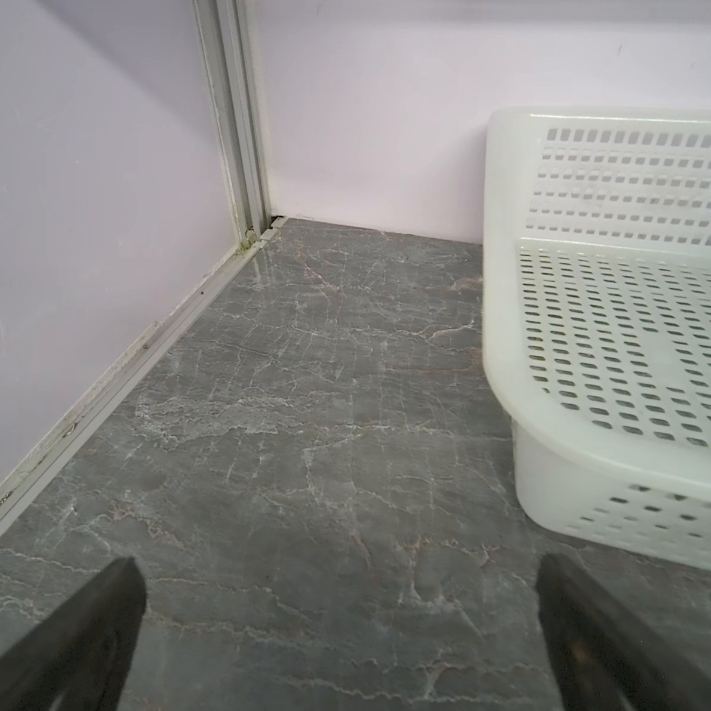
- In this wrist-cam shot, is the basket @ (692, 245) on the left or the right side of the fingers? Reply in plain English.
- From the hand's current position, the basket is to the right.
- In the wrist camera's image, what's the vertical gap between the basket and the gripper's pointing direction? Reply in plain English.
- For the arm to point straight at the basket, its up/down shift in the gripper's own frame is 9 mm up.
